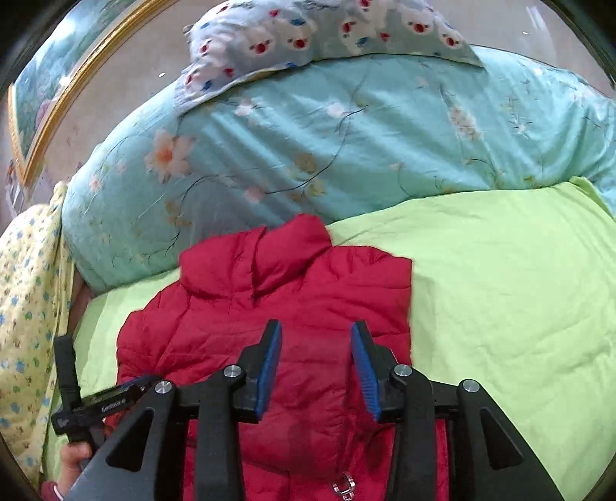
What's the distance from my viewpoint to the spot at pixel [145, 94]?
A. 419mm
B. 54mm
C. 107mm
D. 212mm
A. 419mm

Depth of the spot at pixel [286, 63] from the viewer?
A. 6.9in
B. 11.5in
B. 11.5in

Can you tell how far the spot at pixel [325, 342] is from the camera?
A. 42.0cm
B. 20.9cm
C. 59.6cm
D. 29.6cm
B. 20.9cm

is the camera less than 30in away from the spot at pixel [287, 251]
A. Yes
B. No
A. Yes

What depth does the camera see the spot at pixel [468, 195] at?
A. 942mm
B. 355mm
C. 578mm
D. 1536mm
B. 355mm

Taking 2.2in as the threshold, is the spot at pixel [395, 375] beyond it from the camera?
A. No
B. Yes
B. Yes

